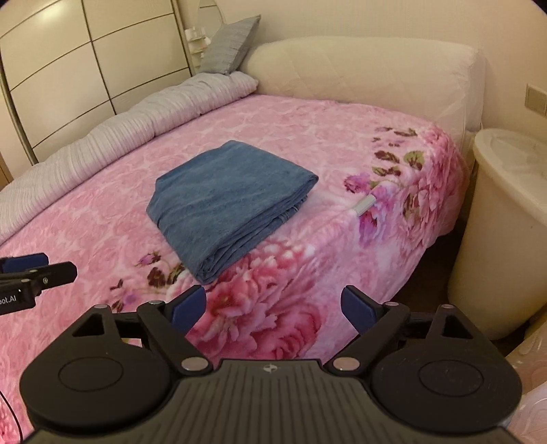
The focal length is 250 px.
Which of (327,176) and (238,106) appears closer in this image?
(327,176)

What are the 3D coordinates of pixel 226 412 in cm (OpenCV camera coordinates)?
(-0.9, 3.7, 4.1)

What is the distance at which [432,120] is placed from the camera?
596 mm

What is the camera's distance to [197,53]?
1.790 meters

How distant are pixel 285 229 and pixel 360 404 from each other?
0.339 m

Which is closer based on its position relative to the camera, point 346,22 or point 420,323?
point 420,323

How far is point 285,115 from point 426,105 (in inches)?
18.58

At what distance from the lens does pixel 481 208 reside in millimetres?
483

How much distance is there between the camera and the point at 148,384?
0.046 metres

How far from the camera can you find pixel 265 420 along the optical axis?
3.9cm

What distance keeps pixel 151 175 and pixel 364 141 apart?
1.974ft

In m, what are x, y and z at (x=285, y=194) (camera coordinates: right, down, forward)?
(0.020, -0.050, 0.366)

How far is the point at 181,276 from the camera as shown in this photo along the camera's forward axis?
347mm

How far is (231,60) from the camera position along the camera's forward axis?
1093mm

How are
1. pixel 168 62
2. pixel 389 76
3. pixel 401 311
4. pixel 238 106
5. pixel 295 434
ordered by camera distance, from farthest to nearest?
pixel 168 62, pixel 238 106, pixel 389 76, pixel 401 311, pixel 295 434

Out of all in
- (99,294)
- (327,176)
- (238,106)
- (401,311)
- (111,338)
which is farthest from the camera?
(238,106)

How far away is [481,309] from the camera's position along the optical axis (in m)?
0.523

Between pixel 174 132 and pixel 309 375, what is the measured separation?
1143mm

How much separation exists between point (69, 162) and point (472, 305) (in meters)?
1.573

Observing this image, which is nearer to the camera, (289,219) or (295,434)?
(295,434)

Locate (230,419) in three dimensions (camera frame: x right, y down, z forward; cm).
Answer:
(-0.8, 3.7, 3.9)

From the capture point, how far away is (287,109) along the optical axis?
869mm

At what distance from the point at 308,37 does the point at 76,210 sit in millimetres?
1162
